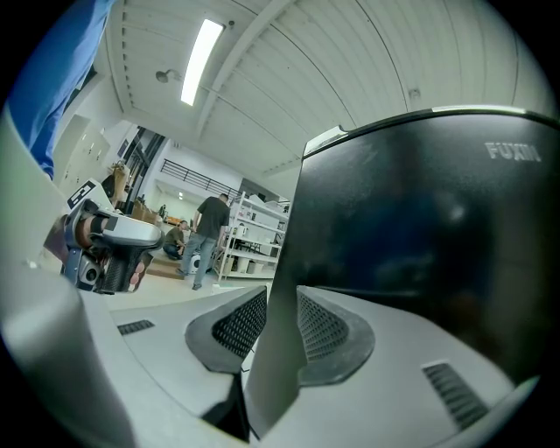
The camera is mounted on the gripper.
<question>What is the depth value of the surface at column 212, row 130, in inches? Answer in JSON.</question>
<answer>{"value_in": 86.1}</answer>
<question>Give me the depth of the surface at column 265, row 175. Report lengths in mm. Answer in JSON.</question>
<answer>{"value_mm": 3509}</answer>
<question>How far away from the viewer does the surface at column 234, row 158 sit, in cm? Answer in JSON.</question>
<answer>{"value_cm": 315.9}</answer>
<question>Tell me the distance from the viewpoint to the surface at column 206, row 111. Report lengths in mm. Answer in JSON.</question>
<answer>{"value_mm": 1503}</answer>
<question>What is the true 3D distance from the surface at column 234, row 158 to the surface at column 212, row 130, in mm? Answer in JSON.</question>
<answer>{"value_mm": 1005}</answer>
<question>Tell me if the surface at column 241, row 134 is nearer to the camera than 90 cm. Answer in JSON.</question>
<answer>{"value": false}</answer>
